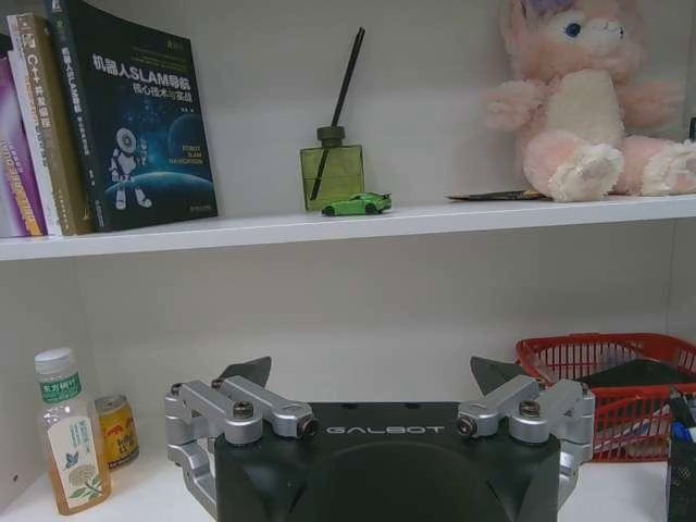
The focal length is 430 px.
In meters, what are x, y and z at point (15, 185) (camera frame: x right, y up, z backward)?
(-0.399, 0.098, -0.506)

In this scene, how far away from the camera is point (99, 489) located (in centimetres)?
54.5

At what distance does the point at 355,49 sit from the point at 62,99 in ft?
1.216

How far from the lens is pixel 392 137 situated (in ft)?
2.105

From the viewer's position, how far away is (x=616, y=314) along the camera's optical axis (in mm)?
680

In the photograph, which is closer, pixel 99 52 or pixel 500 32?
pixel 99 52

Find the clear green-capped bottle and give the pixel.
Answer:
(67, 435)

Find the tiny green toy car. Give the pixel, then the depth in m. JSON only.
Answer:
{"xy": [357, 204], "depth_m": 0.476}

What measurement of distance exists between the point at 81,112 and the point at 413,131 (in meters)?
0.428

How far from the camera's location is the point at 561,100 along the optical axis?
521 millimetres

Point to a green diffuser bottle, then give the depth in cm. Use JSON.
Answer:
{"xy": [332, 173], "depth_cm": 61.7}

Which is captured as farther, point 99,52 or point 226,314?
point 226,314

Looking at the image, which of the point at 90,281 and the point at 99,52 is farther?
the point at 90,281

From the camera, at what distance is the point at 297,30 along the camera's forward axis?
2.014ft

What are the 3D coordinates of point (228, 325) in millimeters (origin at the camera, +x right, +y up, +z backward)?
(-202, -97, -713)

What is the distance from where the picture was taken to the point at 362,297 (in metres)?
0.691

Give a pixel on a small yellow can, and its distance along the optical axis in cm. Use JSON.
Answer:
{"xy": [117, 431], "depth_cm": 60.5}

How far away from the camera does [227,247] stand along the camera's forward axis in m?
0.687

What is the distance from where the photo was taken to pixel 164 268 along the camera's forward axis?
69.9 centimetres

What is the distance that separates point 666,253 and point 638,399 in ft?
0.907

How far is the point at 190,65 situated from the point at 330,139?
0.230 m
